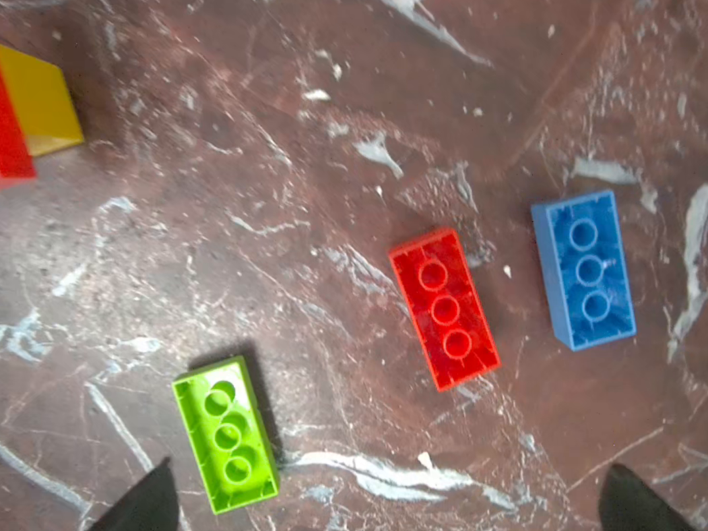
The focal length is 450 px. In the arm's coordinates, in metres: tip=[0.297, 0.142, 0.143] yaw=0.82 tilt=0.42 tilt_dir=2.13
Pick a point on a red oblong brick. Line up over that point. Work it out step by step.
Red oblong brick: at (430, 265)
Spot straight below the gripper: (358, 322)
Gap right in the picture ≈ 0.033 m
Gap up in the picture ≈ 0.029 m
Picture right, in the arm's axes = (cos(yaw), sin(yaw)) = (cos(0.82), sin(0.82)) = (0.682, 0.731)
Picture up, in the arm's axes = (-sin(yaw), cos(yaw)) = (-0.731, 0.682)
Move = gap right × picture right + gap up × picture up = 0.033 × (0.682, 0.731) + 0.029 × (-0.731, 0.682) = (0.001, 0.044) m
Target = tip + move = (0.297, 0.142) + (0.001, 0.044) = (0.298, 0.186) m
Length of the move = √(0.001² + 0.044²) = 0.044 m
Lined up already (within 0.02 m)? 0.044 ≥ 0.02, so no
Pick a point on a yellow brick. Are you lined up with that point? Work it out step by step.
Yellow brick: at (35, 82)
Spot straight below the gripper: (358, 322)
Gap right in the picture ≈ -0.134 m
Gap up in the picture ≈ 0.102 m
Picture right, in the arm's axes = (cos(yaw), sin(yaw)) = (cos(0.82), sin(0.82)) = (0.682, 0.731)
Picture up, in the arm's axes = (-sin(yaw), cos(yaw)) = (-0.731, 0.682)
Move = gap right × picture right + gap up × picture up = -0.134 × (0.682, 0.731) + 0.102 × (-0.731, 0.682) = (-0.166, -0.028) m
Target = tip + move = (0.297, 0.142) + (-0.166, -0.028) = (0.131, 0.114) m
Length of the move = √((-0.166)² + (-0.028)²) = 0.168 m
Lined up (within 0.02 m)? 0.168 ≥ 0.02, so no
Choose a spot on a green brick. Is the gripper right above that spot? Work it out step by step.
Green brick: at (215, 394)
Spot straight below the gripper: (358, 322)
Gap right in the picture ≈ -0.069 m
Gap up in the picture ≈ -0.030 m
Picture right, in the arm's axes = (cos(yaw), sin(yaw)) = (cos(0.82), sin(0.82)) = (0.682, 0.731)
Picture up, in the arm's axes = (-sin(yaw), cos(yaw)) = (-0.731, 0.682)
Move = gap right × picture right + gap up × picture up = -0.069 × (0.682, 0.731) + (-0.030) × (-0.731, 0.682) = (-0.025, -0.071) m
Target = tip + move = (0.297, 0.142) + (-0.025, -0.071) = (0.272, 0.071) m
Length of the move = √((-0.025)² + (-0.071)²) = 0.075 m
Lined up (within 0.02 m)? 0.075 ≥ 0.02, so no
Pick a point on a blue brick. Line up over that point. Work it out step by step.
Blue brick: at (578, 231)
Spot straight below the gripper: (358, 322)
Gap right in the picture ≈ 0.104 m
Gap up in the picture ≈ 0.044 m
Picture right, in the arm's axes = (cos(yaw), sin(yaw)) = (cos(0.82), sin(0.82)) = (0.682, 0.731)
Picture up, in the arm's axes = (-sin(yaw), cos(yaw)) = (-0.731, 0.682)
Move = gap right × picture right + gap up × picture up = 0.104 × (0.682, 0.731) + 0.044 × (-0.731, 0.682) = (0.039, 0.106) m
Target = tip + move = (0.297, 0.142) + (0.039, 0.106) = (0.336, 0.248) m
Length of the move = √(0.039² + 0.106²) = 0.113 m
Lined up already (within 0.02 m)? 0.113 ≥ 0.02, so no
